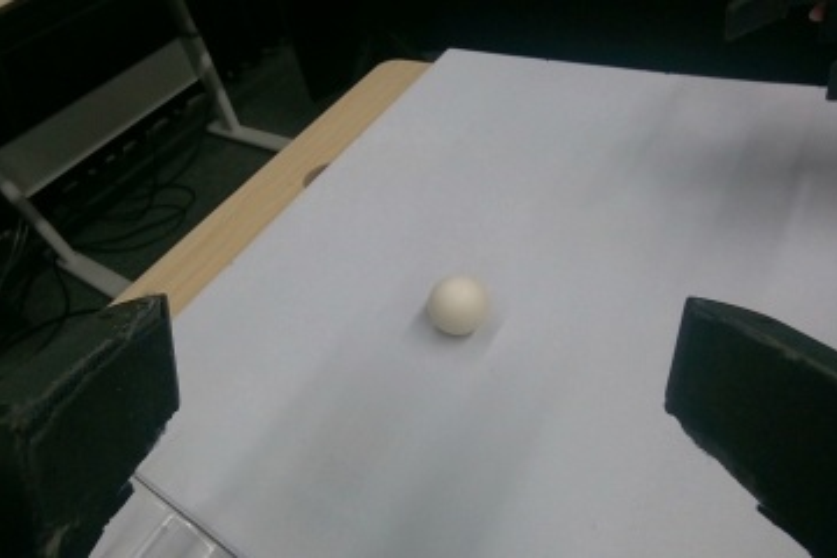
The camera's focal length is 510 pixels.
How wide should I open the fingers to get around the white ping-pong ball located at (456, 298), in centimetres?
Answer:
4.0 centimetres
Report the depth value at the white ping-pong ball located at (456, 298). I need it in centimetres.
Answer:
33.0 centimetres
